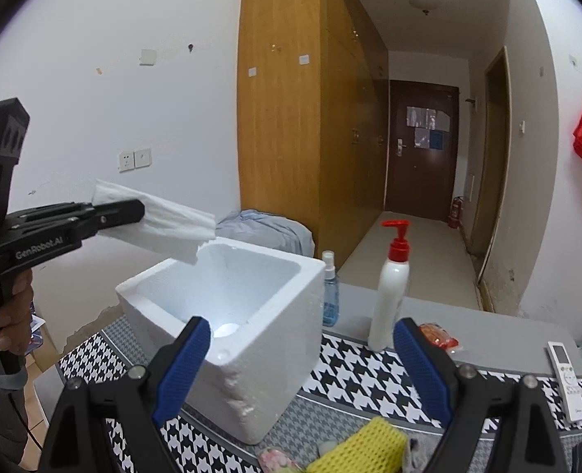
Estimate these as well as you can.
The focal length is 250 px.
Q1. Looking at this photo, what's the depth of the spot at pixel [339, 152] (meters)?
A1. 1.59 metres.

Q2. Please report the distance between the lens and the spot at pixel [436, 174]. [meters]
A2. 3.09 metres.

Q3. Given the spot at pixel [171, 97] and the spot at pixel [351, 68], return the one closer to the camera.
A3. The spot at pixel [171, 97].

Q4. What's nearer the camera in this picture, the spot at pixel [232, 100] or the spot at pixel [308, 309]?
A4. The spot at pixel [308, 309].

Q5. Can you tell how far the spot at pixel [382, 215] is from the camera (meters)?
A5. 3.41 metres.

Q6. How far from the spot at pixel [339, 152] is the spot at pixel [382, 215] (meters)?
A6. 2.08 metres.

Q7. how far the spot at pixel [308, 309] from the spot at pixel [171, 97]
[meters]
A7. 1.29 metres.

